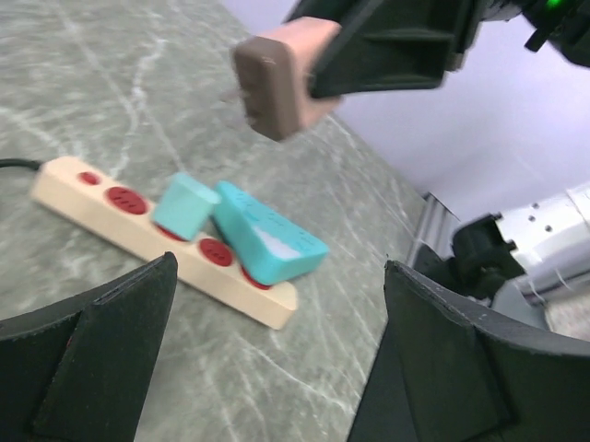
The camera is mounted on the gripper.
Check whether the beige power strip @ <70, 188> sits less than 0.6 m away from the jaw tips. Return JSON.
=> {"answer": true}
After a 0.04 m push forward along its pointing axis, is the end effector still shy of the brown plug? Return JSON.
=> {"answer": true}
